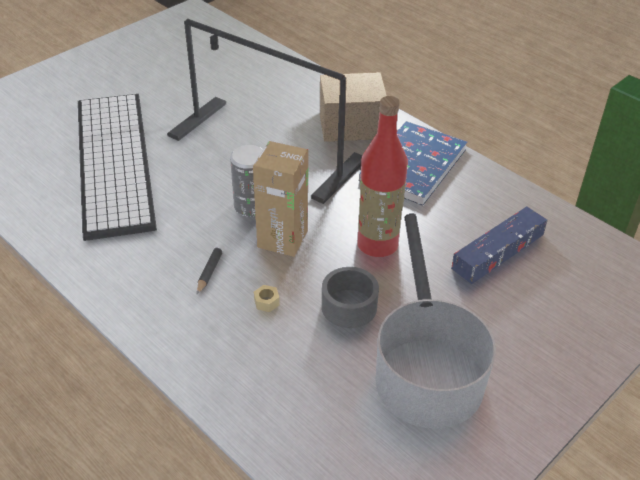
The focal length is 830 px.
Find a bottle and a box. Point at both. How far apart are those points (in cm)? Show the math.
Bottle: at (382, 186), depth ≈ 134.5 cm
Box: at (498, 244), depth ≈ 142.8 cm
Gap in the image plane ≈ 22.7 cm
Depth gap = 142.8 - 134.5 = 8.3 cm
Total distance = √(gap in the image plane² + depth gap²) = √(22.7² + 8.3²) = 24.2 cm
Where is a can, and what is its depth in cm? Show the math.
Position in the image: (244, 178)
Edges: (239, 213), (247, 145)
Apparent size = √((247 - 239)² + (213 - 145)²) = 68 px
True size ≈ 12.9 cm
Distance from the camera = focal length · true size / apparent size = 830 · 12.9 / 68 = 157.5 cm
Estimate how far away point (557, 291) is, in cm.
140.2
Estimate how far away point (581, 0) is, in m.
4.108
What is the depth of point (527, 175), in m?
3.105
